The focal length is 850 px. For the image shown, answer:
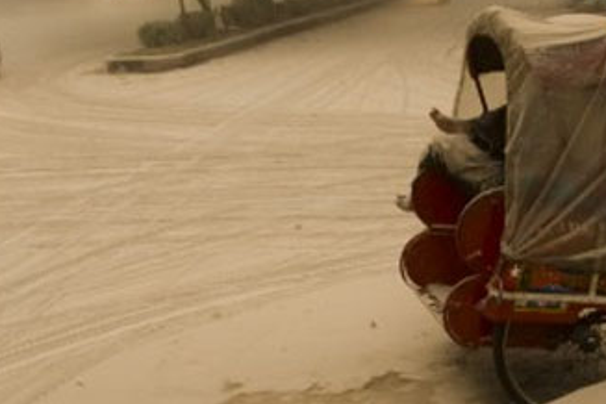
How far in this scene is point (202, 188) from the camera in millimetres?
8562

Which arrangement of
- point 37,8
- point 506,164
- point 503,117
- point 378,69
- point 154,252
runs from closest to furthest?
point 506,164, point 503,117, point 154,252, point 378,69, point 37,8

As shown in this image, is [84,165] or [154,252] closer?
[154,252]

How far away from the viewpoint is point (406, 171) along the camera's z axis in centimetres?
857

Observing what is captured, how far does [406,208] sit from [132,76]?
12.4 meters

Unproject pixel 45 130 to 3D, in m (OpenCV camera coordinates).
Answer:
(-3.49, -0.97, 11.77)

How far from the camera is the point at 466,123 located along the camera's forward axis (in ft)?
15.4

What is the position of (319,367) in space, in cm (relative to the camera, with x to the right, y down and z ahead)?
(10, 96, 489)

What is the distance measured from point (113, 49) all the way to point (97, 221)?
15.1 meters

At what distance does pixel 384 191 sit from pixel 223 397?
374 cm

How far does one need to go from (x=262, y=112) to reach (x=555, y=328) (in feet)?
27.4

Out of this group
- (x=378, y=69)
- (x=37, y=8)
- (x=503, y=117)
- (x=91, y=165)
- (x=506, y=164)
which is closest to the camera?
(x=506, y=164)

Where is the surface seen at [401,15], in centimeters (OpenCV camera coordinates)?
(330, -623, 2831)

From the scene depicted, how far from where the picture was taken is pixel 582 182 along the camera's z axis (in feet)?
12.8

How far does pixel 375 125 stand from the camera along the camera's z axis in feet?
35.2

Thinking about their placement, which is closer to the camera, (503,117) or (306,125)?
(503,117)

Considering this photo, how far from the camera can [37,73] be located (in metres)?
17.8

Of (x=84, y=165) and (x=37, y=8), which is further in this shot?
(x=37, y=8)

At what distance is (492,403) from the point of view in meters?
4.37

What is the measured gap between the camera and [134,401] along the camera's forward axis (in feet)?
15.3

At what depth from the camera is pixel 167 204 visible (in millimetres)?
8092

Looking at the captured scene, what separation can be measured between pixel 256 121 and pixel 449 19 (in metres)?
15.5

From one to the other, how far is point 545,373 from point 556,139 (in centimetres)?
145
